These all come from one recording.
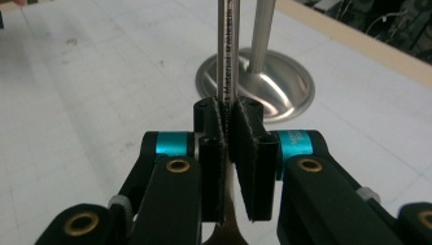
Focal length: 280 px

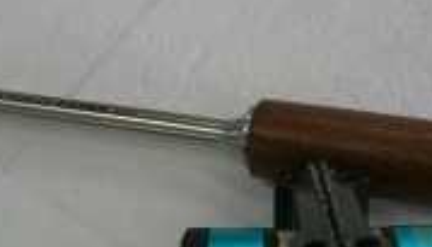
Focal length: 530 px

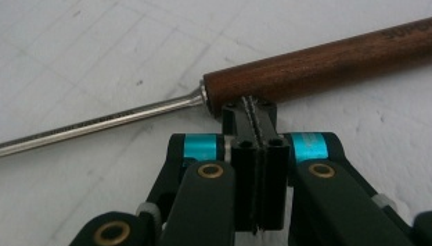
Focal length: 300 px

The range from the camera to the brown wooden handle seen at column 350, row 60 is 4.4 in.
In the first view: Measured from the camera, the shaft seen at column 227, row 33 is 3.4 in away.
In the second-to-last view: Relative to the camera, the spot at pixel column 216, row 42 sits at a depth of 5.7 in.
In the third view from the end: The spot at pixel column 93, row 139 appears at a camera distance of 11.3 in.
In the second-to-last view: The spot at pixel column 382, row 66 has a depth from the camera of 5.1 in.
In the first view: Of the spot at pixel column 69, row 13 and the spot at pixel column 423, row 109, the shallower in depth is the spot at pixel column 423, row 109.
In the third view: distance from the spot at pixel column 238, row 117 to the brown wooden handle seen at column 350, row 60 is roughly 2.1 in
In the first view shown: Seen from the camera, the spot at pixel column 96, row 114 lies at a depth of 12.3 in.
